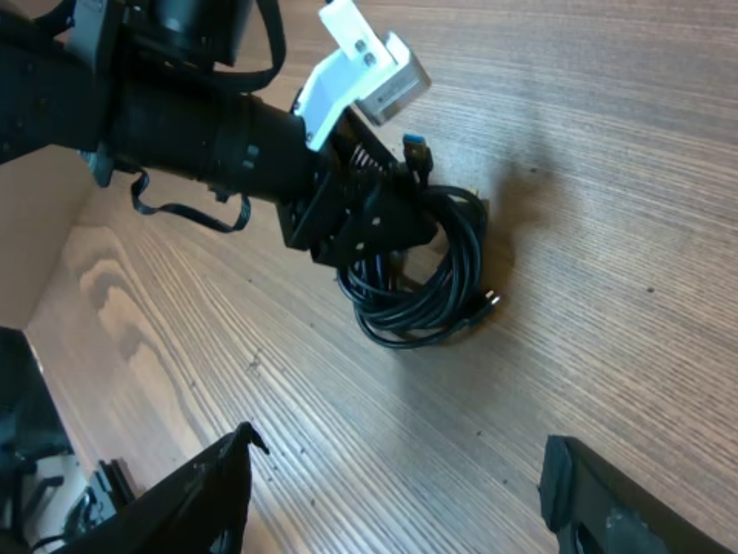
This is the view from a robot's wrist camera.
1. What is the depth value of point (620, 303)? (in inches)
Around 10.8 inches.
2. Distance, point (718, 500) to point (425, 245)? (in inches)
Looks like 8.4 inches.
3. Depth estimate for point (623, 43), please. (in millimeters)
Estimated at 308 millimeters.
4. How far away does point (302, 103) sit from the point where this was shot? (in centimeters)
Looks like 29.1 centimeters.
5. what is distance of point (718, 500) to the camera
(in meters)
The depth is 0.225 meters.
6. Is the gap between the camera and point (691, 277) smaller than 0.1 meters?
No.
